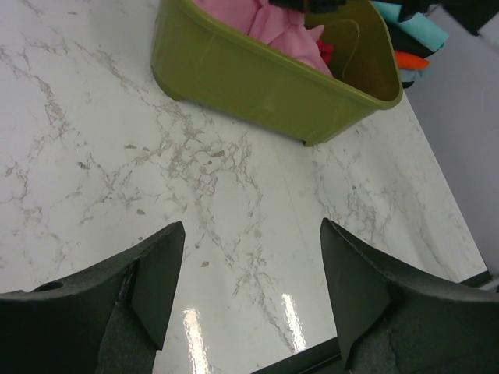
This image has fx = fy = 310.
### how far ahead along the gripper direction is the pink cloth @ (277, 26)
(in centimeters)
Approx. 39.6 cm.

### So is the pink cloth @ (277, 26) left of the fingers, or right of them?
Going by the photo, right.

